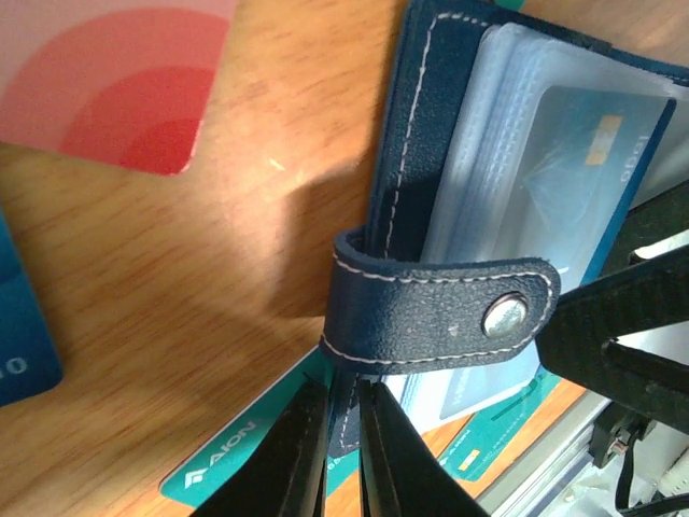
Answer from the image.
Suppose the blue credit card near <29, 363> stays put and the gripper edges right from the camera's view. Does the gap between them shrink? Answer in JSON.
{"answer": "no"}
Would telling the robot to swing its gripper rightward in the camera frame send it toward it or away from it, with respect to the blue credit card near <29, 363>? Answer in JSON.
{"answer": "away from it"}
